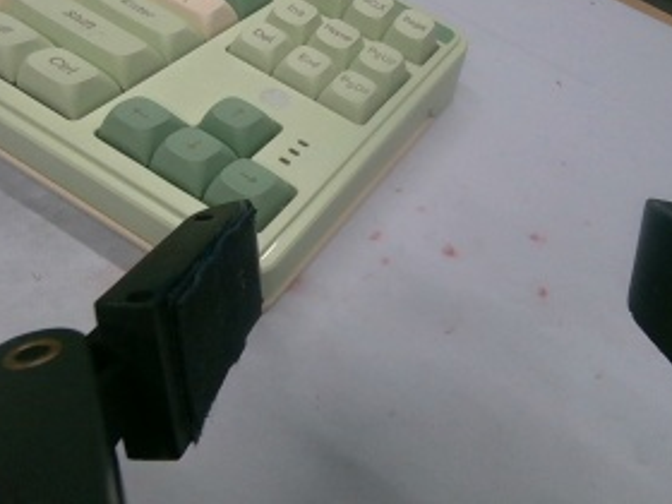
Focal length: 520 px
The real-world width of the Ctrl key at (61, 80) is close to 0.6 inches.
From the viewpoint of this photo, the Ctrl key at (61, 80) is 5.9 inches away.
